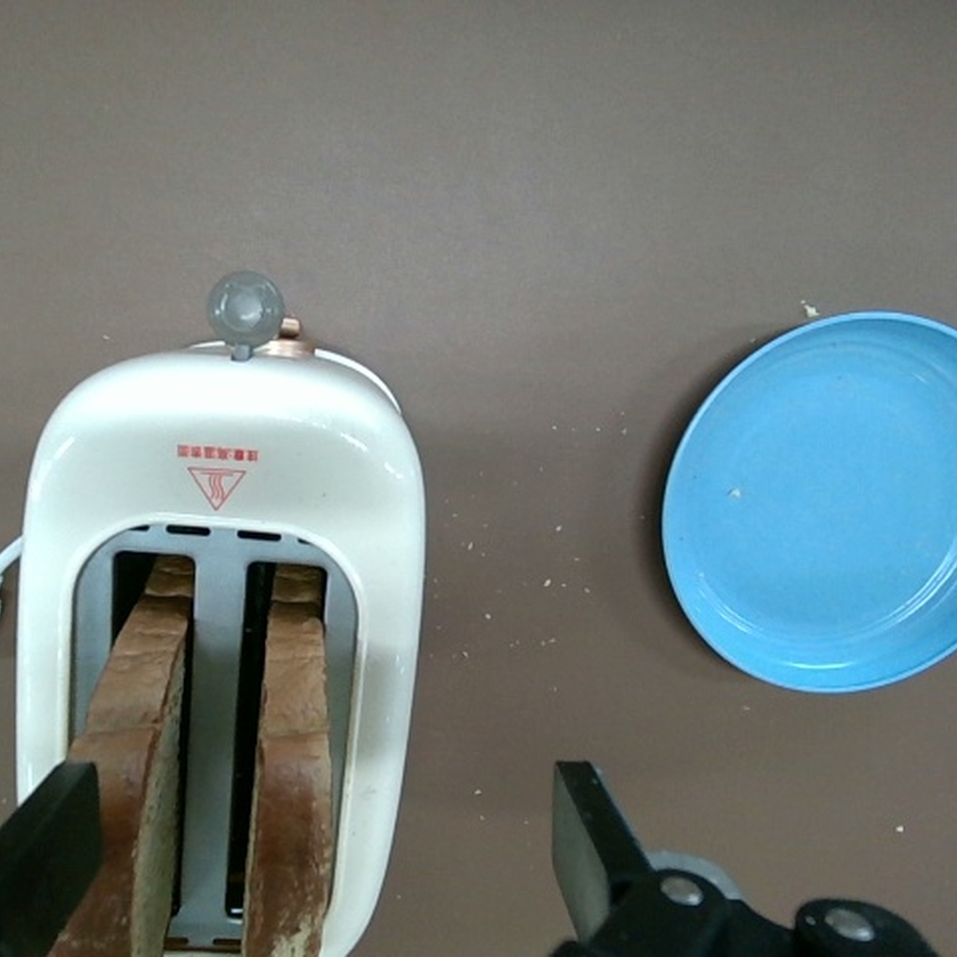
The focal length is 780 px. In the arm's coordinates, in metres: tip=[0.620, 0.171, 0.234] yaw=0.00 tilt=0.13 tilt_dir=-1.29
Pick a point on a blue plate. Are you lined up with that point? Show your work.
Blue plate: pixel (838, 497)
Spot straight below the gripper: (335, 648)
Offset right in the picture ≈ 0.263 m
Offset up in the picture ≈ 0.000 m
Picture right, in the arm's axes = (cos(yaw), sin(yaw)) = (cos(0.00), sin(0.00)) = (1.000, 0.000)
Picture up, in the arm's axes = (-sin(yaw), cos(yaw)) = (0.000, 1.000)
Move = offset right · picture right + offset up · picture up = 0.263 · (1.000, 0.000) + 0.000 · (0.000, 1.000) = (0.263, 0.000) m
Goal = tip + move = (0.620, 0.171) + (0.263, 0.000) = (0.883, 0.171) m
Length of the move = √(0.263² + 0.000²) = 0.263 m
Lined up (within 0.02 m)? 0.263 ≥ 0.02, so no
